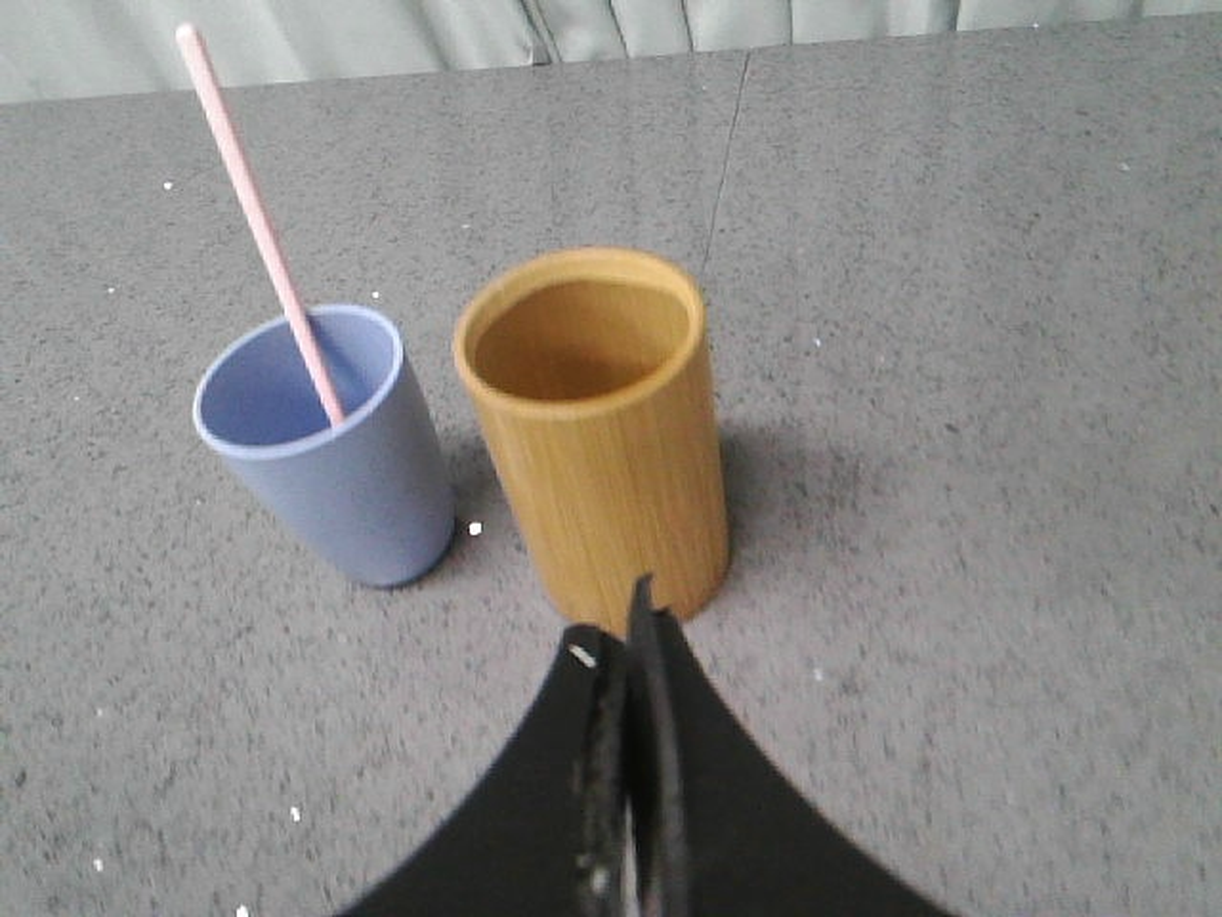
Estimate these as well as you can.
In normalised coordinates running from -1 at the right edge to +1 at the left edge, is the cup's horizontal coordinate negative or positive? positive
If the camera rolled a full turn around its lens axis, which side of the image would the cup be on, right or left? left
